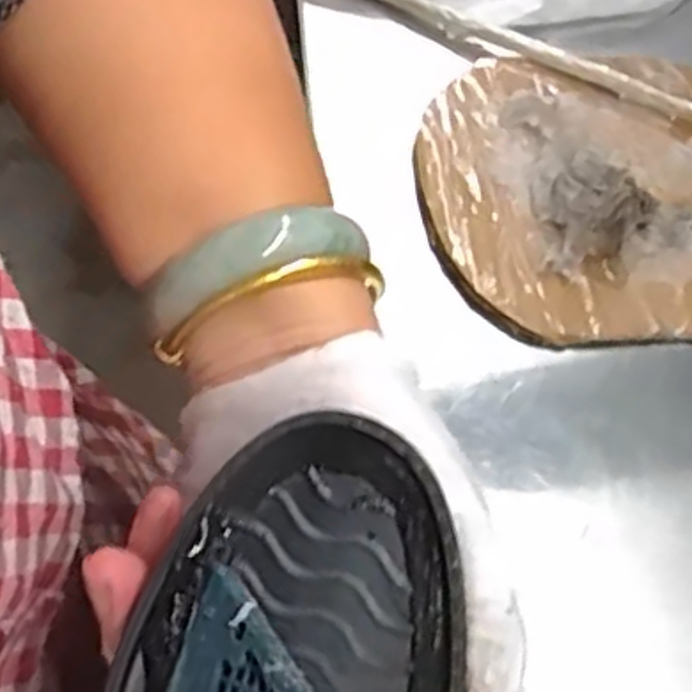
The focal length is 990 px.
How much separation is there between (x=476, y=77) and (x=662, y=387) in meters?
0.156

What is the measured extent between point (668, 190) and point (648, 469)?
0.118 m

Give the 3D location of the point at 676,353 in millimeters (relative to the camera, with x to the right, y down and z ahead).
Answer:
(128, 3, 386)

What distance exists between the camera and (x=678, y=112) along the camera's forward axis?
42.4 centimetres

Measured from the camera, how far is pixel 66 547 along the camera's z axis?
0.950ft

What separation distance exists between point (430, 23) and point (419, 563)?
300mm

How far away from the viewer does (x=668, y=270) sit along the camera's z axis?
0.392 m

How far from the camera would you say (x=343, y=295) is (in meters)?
0.276

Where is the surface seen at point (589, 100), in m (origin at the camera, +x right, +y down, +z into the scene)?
(0.108, -0.109, 0.430)

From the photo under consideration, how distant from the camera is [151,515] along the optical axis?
23.9 centimetres

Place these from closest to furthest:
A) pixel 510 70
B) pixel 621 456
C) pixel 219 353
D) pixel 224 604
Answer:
pixel 224 604
pixel 219 353
pixel 621 456
pixel 510 70

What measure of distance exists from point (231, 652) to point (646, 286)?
24.7 cm

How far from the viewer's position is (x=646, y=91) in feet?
1.401

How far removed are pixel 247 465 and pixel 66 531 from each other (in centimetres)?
8.3

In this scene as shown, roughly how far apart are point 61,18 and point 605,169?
227 millimetres

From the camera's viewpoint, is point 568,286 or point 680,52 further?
point 680,52

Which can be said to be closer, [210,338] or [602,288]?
[210,338]

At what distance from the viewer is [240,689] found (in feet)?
0.661

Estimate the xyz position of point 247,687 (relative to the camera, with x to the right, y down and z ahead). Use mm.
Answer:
(-19, 65, 200)

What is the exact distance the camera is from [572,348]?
1.267ft

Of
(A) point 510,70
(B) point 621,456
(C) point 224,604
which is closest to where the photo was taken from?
(C) point 224,604

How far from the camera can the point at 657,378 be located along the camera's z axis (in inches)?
15.04

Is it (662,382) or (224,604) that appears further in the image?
(662,382)
